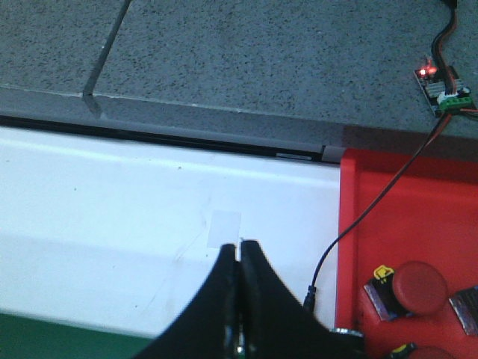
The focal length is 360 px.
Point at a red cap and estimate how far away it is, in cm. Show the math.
Pixel: (419, 286)
Opposite edges: (400, 302), (440, 273)
Size in pixels = sqrt((440 - 400)^2 + (302 - 273)^2) = 49 px
True size: about 3.7 cm
Depth = focal length * true size / size in pixels = 360 * 3.7 / 49 = 27.2 cm
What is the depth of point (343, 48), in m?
0.345
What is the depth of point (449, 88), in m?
0.302
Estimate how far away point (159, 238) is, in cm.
37.0
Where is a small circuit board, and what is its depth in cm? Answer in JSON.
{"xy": [429, 76], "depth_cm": 31.7}
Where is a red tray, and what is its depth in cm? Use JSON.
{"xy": [426, 220], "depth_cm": 35.8}
